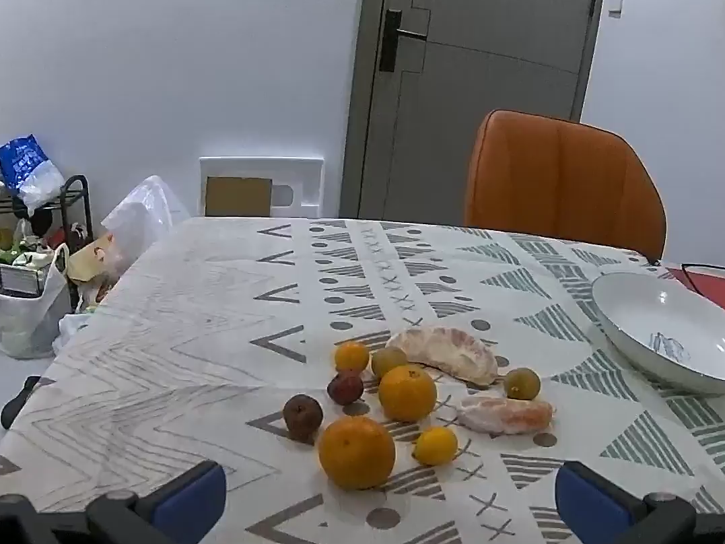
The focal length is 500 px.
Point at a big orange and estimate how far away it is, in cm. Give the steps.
Location: (355, 448)
Edges: (317, 452), (394, 452)
Size in pixels = 394 - 317 = 77 px
Real size ≈ 4.3 cm
Depth = focal length × real size / size in pixels = 500 × 4.3 / 77 = 27.9 cm
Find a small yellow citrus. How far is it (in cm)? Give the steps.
Location: (437, 445)
Edges: (414, 446), (458, 446)
Size in pixels = 458 - 414 = 44 px
Real size ≈ 2.7 cm
Depth = focal length × real size / size in pixels = 500 × 2.7 / 44 = 30.7 cm
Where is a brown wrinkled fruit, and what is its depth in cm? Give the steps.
Location: (303, 415)
Edges: (290, 436), (312, 397)
Size in pixels = √((312 - 290)² + (436 - 397)²) = 45 px
Real size ≈ 2.8 cm
Depth = focal length × real size / size in pixels = 500 × 2.8 / 45 = 31.1 cm
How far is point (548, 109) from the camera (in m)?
1.717
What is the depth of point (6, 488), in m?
0.225
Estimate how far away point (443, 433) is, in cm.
30.4
